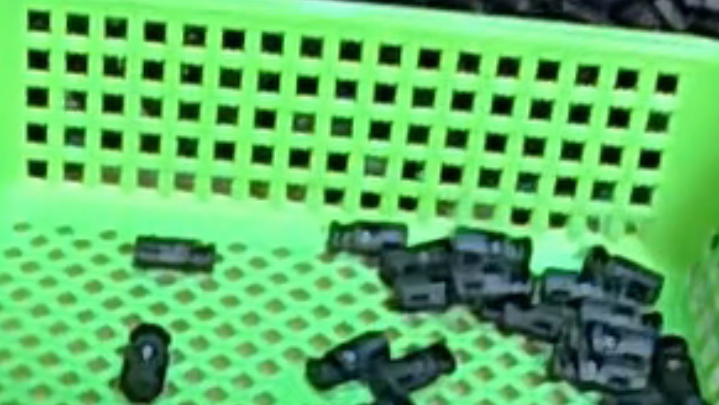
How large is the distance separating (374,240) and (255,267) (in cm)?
4.3

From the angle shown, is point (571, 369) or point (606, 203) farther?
point (606, 203)

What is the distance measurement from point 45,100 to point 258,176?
79 mm

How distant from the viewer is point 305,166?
0.542 m

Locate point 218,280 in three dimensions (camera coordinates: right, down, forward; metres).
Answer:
(-0.047, 0.026, 0.519)

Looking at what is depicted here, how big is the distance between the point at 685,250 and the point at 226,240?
157 millimetres

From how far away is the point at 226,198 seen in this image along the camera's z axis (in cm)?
54.5

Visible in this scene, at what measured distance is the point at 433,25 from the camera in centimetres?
52.4

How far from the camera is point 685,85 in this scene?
1.726ft

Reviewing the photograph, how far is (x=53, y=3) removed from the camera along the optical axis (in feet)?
1.710

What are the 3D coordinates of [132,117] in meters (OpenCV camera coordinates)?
(-0.079, -0.030, 0.536)

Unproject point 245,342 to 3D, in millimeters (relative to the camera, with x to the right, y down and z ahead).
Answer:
(-36, 45, 494)

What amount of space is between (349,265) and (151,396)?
9.9cm

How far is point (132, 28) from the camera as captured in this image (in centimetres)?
52.5

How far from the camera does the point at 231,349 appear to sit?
49.1 cm

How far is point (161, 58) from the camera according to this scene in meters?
0.527

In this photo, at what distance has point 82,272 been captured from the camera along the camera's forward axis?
51.7cm

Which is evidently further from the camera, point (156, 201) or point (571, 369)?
point (156, 201)

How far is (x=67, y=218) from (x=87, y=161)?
0.070 feet

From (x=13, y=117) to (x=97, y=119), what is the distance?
0.029 metres
